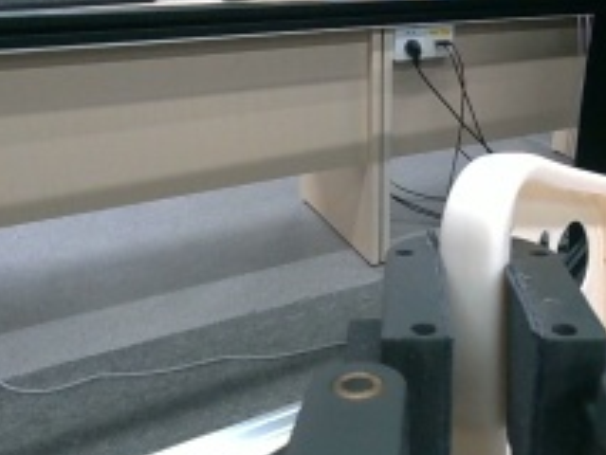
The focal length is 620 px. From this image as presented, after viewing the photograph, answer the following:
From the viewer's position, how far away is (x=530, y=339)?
0.078 metres

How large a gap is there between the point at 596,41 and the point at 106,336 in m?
1.361

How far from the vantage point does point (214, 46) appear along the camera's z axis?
1.511 m

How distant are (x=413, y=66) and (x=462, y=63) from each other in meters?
0.139

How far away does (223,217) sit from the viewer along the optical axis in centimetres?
228.7

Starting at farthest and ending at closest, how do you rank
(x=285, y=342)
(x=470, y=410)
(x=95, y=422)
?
(x=285, y=342) → (x=95, y=422) → (x=470, y=410)

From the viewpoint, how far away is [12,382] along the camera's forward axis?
1.519 metres

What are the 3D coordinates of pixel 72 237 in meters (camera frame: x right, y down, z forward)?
(-0.736, 0.035, 2.183)

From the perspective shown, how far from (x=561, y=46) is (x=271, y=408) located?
4.186 ft

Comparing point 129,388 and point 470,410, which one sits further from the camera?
point 129,388

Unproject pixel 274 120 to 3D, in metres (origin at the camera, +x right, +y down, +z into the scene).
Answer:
(-0.065, -0.271, 1.623)

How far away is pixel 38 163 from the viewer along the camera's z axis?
151.5 cm

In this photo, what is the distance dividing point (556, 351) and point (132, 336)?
166.3 centimetres

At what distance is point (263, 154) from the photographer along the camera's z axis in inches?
65.22

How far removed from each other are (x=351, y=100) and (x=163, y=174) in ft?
1.675

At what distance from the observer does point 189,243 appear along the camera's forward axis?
212.0cm

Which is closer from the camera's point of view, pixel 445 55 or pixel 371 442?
pixel 371 442

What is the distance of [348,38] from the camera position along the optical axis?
157.9 centimetres

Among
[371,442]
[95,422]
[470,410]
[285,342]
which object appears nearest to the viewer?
[371,442]

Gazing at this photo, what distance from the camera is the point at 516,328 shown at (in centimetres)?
8.6

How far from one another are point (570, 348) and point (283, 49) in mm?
1547

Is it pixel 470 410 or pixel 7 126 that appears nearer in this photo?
pixel 470 410

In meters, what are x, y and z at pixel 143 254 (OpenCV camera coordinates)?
(-0.486, 0.087, 2.055)
